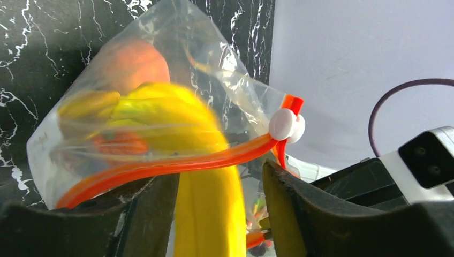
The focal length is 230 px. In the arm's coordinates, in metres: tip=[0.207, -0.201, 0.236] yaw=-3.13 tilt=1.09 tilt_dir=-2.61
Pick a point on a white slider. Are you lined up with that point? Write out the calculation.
White slider: pixel (287, 124)
Where the gripper would land if lowered straight down: (52, 106)
Gap right in the image ≈ 0.001 m
Gap up in the image ≈ 0.033 m (measured parallel to the ground, though from here the point appears below the landing spot)
Image right, in the arm's axes = (cos(yaw), sin(yaw)) = (cos(-3.13), sin(-3.13)) = (-1.000, -0.012)
Image up, in the arm's axes = (-sin(yaw), cos(yaw)) = (0.012, -1.000)
Move = gap right · image right + gap up · image up = 0.001 · (-1.000, -0.012) + 0.033 · (0.012, -1.000) = (-0.001, -0.033) m
Goal = tip + move = (0.207, -0.201) + (-0.001, -0.033) = (0.206, -0.234) m
Length of the move = √((-0.001)² + (-0.033)²) = 0.033 m
Lined up (within 0.02 m)? 0.033 ≥ 0.02, so no
